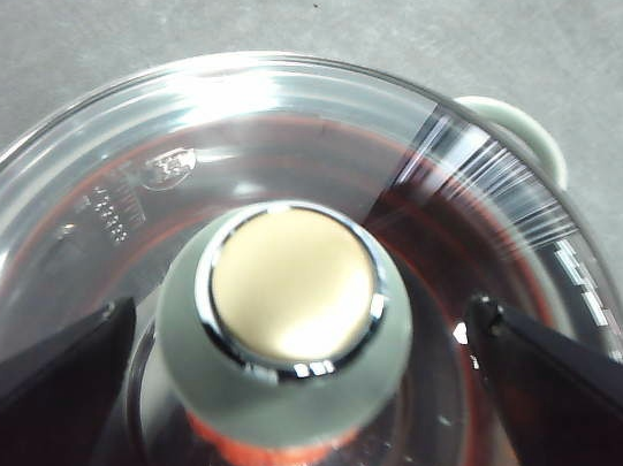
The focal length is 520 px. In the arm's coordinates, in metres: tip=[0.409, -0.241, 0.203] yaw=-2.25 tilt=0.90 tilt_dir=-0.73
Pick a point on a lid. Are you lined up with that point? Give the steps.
Lid: pixel (78, 221)
Going straight down, the gripper lands at: (302, 311)
Offset right in the picture ≈ -0.087 m
Offset up in the picture ≈ 0.061 m
Picture right, in the arm's axes = (cos(yaw), sin(yaw)) = (cos(-2.25), sin(-2.25)) = (-0.628, -0.778)
Picture up, in the arm's axes = (-sin(yaw), cos(yaw)) = (0.778, -0.628)
Move = offset right · picture right + offset up · picture up = -0.087 · (-0.628, -0.778) + 0.061 · (0.778, -0.628) = (0.102, 0.029) m
Target = tip + move = (0.409, -0.241) + (0.102, 0.029) = (0.511, -0.212) m
Length of the move = √(0.102² + 0.029²) = 0.106 m
Lined up (within 0.02 m)? 0.106 ≥ 0.02, so no
